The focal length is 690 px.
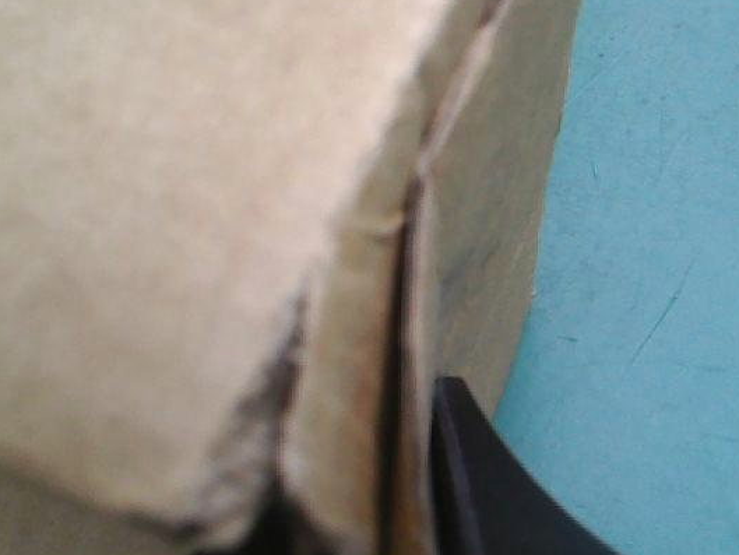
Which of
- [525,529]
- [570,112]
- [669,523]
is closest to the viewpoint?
[525,529]

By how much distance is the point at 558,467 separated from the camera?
21.6 cm

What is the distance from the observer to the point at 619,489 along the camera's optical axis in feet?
0.694

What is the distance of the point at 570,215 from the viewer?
0.811 feet

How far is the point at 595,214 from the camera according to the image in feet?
0.806

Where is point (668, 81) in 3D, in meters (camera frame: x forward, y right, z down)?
(0.260, 0.115, -0.075)

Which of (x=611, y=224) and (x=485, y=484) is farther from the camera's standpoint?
(x=611, y=224)

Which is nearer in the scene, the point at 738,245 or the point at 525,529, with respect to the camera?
the point at 525,529

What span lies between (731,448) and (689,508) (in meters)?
0.023

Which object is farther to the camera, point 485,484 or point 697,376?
point 697,376

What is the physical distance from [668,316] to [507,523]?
174 millimetres

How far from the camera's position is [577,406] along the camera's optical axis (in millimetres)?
223

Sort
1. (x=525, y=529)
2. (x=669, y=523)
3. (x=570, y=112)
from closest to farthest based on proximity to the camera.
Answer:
(x=525, y=529) < (x=669, y=523) < (x=570, y=112)

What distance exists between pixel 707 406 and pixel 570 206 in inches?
3.18

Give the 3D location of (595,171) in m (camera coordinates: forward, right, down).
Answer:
(0.252, 0.084, -0.039)

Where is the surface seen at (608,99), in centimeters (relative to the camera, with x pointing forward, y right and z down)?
(26.2, 9.2, -6.9)

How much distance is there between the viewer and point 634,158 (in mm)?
251

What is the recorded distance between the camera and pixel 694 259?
0.766 ft

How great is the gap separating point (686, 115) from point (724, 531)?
0.145 m

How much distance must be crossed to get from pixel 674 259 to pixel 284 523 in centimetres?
19.9

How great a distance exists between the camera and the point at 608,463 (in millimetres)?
215

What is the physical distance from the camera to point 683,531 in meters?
0.205

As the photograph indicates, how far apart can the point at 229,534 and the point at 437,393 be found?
4.5 cm
